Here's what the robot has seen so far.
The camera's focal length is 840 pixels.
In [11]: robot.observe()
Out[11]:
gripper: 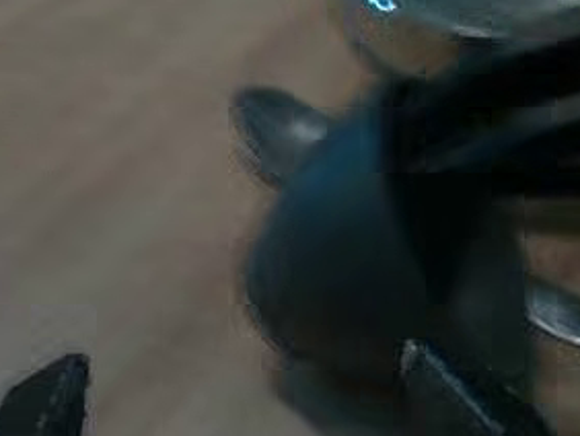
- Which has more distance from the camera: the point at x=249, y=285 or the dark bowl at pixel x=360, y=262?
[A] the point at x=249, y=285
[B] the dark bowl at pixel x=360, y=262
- A
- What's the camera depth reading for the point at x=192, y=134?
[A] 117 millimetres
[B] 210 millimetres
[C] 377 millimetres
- C
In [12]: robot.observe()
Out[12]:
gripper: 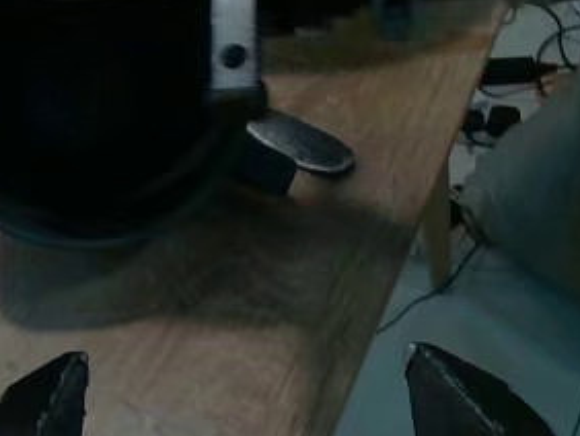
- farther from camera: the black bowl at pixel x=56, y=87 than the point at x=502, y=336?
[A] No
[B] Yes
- A
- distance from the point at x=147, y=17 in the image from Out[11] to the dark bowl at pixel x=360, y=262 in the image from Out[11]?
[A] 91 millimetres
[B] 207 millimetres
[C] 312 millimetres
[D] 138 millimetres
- C
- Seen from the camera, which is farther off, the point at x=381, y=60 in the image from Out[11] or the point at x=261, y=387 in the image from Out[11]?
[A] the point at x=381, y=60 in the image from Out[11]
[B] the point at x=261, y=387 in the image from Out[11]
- A
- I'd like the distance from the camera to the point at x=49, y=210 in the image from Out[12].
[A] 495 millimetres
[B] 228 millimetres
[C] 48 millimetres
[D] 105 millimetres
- B
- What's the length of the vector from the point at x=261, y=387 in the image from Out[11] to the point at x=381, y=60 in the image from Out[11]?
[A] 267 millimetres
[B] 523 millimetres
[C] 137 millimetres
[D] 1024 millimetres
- C
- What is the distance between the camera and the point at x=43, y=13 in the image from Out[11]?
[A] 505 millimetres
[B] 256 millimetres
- A
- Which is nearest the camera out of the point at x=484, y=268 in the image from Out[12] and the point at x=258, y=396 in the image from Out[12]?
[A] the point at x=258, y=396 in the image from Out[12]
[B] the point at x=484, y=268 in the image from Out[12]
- A
